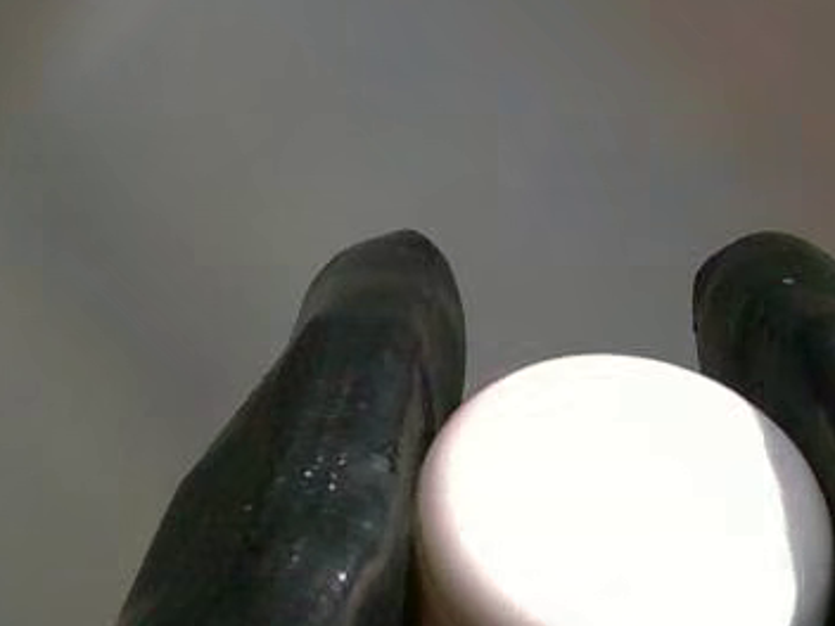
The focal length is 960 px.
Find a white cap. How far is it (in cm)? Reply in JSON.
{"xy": [620, 575], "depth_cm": 6.1}
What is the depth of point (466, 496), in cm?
6.4
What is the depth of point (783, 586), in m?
0.061
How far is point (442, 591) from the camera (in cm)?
6.2
